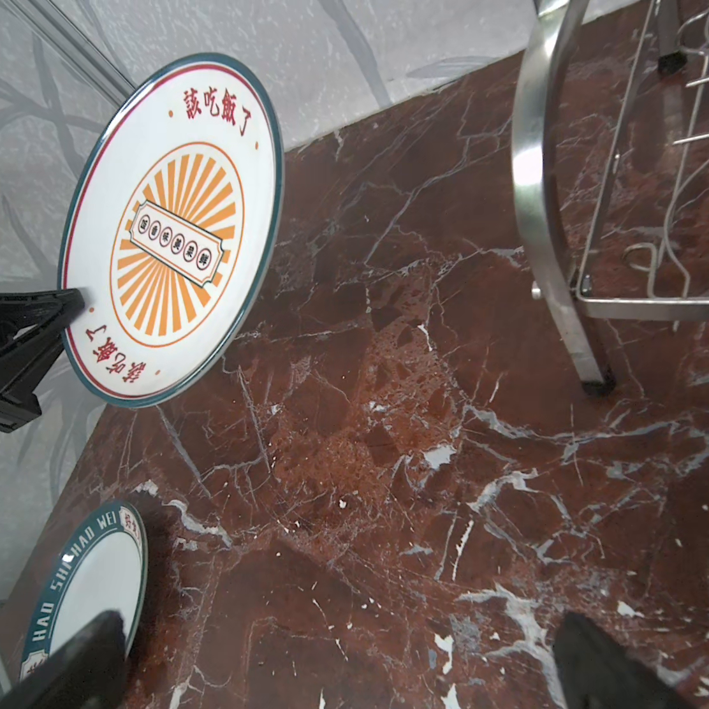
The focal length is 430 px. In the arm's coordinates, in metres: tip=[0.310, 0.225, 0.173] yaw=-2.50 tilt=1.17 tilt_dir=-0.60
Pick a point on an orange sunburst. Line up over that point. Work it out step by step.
Orange sunburst: at (201, 197)
Going straight down, the gripper lands at: (546, 670)
Offset right in the picture ≈ -0.095 m
Offset up in the picture ≈ 0.220 m
Picture right, in the arm's axes = (cos(yaw), sin(yaw)) = (cos(-2.50), sin(-2.50)) = (-0.801, -0.598)
Picture up, in the arm's axes = (-sin(yaw), cos(yaw)) = (0.598, -0.801)
Move = offset right × picture right + offset up × picture up = -0.095 × (-0.801, -0.598) + 0.220 × (0.598, -0.801) = (0.208, -0.119) m
Target = tip + move = (0.310, 0.225) + (0.208, -0.119) = (0.518, 0.106) m
Length of the move = √(0.208² + (-0.119)²) = 0.240 m
Already lined up (within 0.02 m)? 0.240 ≥ 0.02, so no
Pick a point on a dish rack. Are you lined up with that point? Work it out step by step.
Dish rack: at (533, 165)
Going straight down, the gripper lands at: (546, 670)
Offset right in the picture ≈ 0.068 m (measured parallel to the ground, though from here the point appears left of the landing spot)
Offset up in the picture ≈ 0.136 m
Picture right, in the arm's axes = (cos(yaw), sin(yaw)) = (cos(-2.50), sin(-2.50)) = (-0.801, -0.598)
Picture up, in the arm's axes = (-sin(yaw), cos(yaw)) = (0.598, -0.801)
Move = offset right × picture right + offset up × picture up = 0.068 × (-0.801, -0.598) + 0.136 × (0.598, -0.801) = (0.027, -0.150) m
Target = tip + move = (0.310, 0.225) + (0.027, -0.150) = (0.337, 0.075) m
Length of the move = √(0.027² + (-0.150)²) = 0.152 m
Lined up (within 0.02 m)? 0.152 ≥ 0.02, so no
